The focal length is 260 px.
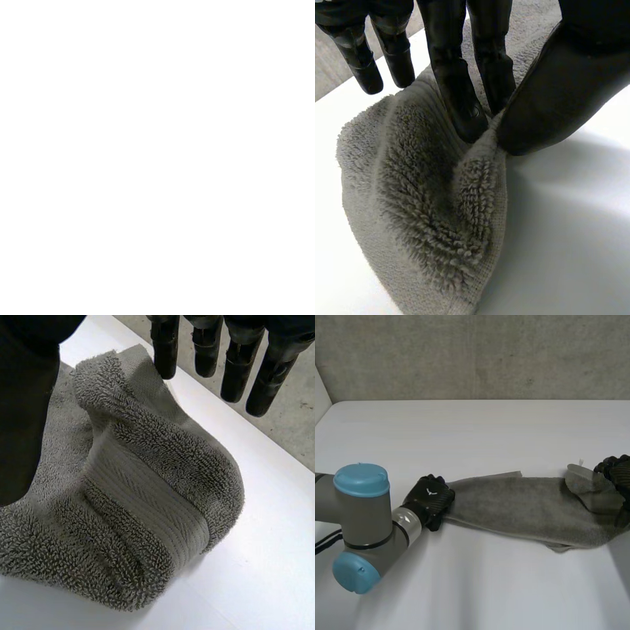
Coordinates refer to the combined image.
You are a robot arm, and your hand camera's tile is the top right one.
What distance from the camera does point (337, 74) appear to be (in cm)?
57.5

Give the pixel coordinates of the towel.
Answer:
(434, 216)

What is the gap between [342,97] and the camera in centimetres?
47.8

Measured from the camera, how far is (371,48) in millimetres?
608

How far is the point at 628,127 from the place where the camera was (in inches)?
7.43

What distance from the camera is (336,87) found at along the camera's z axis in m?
0.58

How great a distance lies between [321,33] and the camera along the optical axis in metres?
0.54
